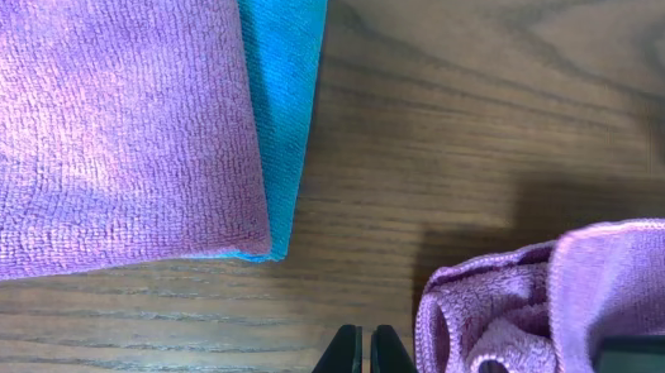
How far is the spot at pixel (x=89, y=127) from me, looking through this camera?
=> 14.2cm
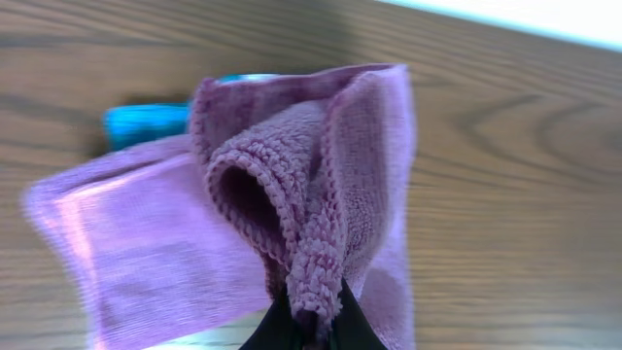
How far is the spot at pixel (x=506, y=244) from me, looking through this camera?
=> 29.3cm
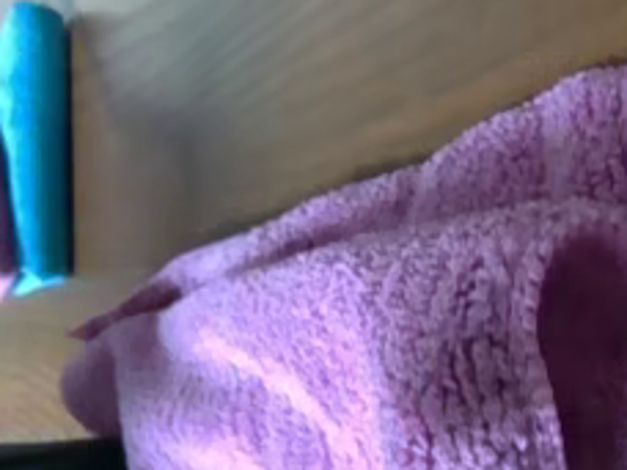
How far is the spot at pixel (x=284, y=210) from me, looking through this camera?
=> 25.0cm
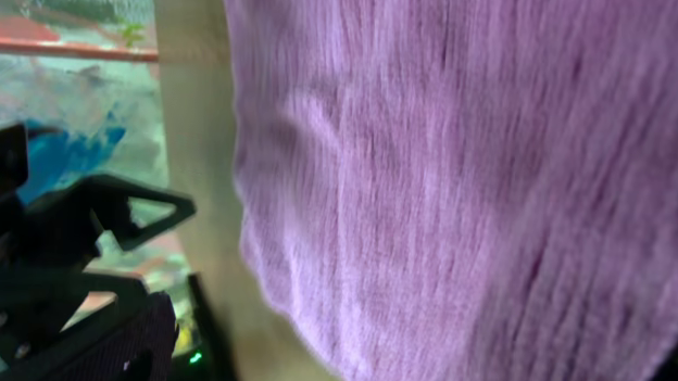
How far is the spot at pixel (x=161, y=145) from me, looking through this camera?
=> 113.0cm
